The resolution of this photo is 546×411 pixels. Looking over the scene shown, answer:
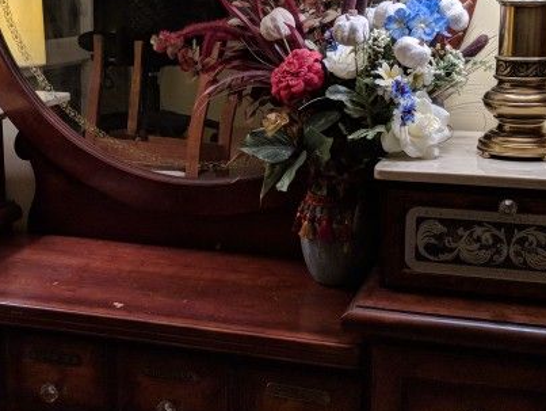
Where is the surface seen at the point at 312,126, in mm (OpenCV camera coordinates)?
(59, -122, 1672)

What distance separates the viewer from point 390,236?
1.61m

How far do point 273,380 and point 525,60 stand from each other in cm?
61

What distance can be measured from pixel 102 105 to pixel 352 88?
1.93 ft

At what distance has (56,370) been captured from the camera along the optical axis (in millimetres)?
1761

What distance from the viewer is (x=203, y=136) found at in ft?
6.50

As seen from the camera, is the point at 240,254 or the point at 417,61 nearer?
the point at 417,61

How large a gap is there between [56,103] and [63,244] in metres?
0.28

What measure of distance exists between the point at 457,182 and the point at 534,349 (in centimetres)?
25

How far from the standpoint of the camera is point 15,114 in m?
2.11

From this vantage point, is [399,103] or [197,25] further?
[197,25]

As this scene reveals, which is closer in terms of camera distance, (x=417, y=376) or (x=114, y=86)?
(x=417, y=376)

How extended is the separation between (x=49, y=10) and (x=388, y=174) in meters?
0.86

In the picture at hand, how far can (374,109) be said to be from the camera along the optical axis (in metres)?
1.65

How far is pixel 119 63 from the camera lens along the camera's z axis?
204cm

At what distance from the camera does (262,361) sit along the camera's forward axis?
1665mm

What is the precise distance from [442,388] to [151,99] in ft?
2.57

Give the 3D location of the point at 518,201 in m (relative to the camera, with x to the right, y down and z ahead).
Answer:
(0.34, -0.01, 1.54)

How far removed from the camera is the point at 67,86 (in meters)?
2.09

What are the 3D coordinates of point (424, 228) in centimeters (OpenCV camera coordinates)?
(22, 3, 158)

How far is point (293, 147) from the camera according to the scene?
172cm
